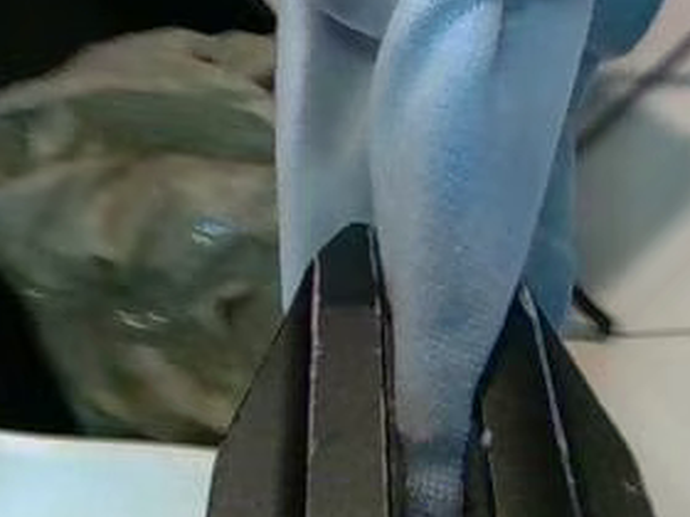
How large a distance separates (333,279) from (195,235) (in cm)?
83.3

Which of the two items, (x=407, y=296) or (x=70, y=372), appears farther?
(x=70, y=372)

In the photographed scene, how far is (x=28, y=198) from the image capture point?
0.917 m

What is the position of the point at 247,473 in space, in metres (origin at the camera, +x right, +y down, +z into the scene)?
(-0.007, 0.016, 0.077)

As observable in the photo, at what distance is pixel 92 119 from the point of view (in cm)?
95.6

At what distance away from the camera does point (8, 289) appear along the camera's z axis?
103.9cm

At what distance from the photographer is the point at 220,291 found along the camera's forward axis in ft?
3.051

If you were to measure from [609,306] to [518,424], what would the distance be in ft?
3.647

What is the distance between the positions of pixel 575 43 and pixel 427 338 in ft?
0.099

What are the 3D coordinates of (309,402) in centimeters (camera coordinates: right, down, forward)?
(-0.3, 1.1, 8.0)

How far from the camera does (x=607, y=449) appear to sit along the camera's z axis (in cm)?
7.9

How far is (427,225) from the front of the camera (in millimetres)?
83

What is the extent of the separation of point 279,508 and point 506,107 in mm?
37

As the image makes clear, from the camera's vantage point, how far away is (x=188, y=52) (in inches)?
39.74

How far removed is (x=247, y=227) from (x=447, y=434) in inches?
32.73

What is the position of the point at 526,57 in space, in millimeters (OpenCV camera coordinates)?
(16, -18, 86)

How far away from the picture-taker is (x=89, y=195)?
92.8cm

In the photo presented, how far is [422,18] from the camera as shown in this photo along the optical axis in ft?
0.274
